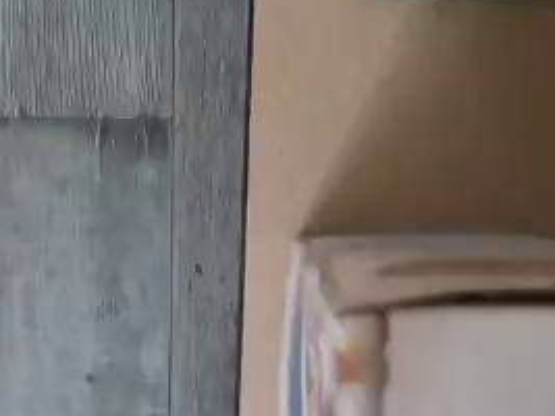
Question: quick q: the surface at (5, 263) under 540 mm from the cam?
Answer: yep

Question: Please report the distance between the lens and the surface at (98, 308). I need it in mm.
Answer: 392

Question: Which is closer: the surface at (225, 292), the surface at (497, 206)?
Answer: surface at (497, 206)

